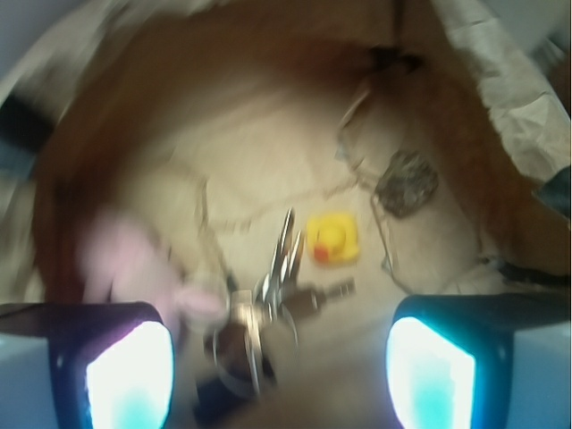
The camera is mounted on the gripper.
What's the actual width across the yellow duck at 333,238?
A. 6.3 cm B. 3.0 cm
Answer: B.
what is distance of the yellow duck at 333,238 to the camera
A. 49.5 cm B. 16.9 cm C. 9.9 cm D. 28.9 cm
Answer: B.
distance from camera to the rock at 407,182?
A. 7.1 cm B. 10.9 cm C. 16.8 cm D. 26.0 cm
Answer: C.
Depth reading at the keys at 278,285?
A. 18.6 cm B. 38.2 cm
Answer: A.
